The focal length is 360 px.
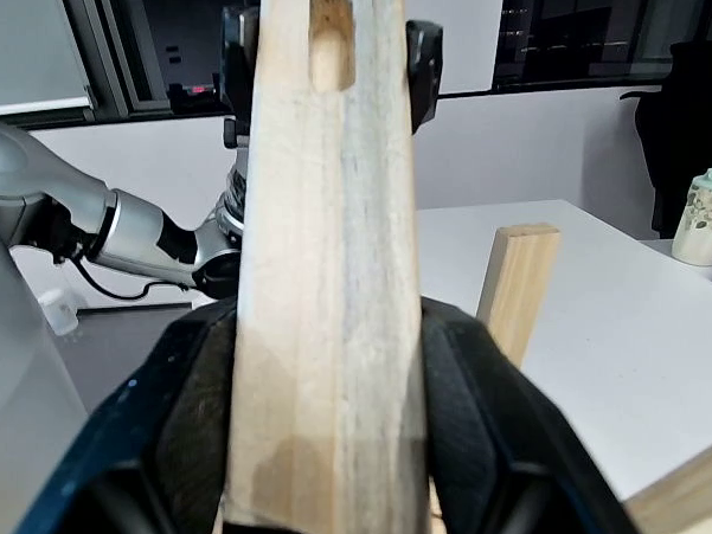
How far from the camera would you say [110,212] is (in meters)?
0.308

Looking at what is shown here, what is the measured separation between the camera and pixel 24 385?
25.5 cm

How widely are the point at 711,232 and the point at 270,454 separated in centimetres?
78.1

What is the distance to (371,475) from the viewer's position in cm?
6.5

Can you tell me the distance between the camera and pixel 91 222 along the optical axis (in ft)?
0.981

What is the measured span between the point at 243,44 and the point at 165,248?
0.276 metres

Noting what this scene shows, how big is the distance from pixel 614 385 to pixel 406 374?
1.428 ft

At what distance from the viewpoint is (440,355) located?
0.220 feet

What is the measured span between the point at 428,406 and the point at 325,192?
52 mm

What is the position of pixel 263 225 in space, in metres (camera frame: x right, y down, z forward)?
(-0.021, -0.010, 0.083)

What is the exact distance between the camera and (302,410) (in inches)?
2.71

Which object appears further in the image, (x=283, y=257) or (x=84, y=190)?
(x=84, y=190)

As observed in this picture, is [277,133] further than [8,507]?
No

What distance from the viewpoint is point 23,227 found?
27.5 cm

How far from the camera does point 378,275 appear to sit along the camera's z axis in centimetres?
7.7

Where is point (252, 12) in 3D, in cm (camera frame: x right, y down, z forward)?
(-3.0, -7.3, 10.6)

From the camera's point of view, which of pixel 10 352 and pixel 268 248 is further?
pixel 10 352

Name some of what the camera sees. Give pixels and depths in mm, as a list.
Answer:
- held leg [324,275]: 78 mm
- patterned cup [706,217]: 581 mm
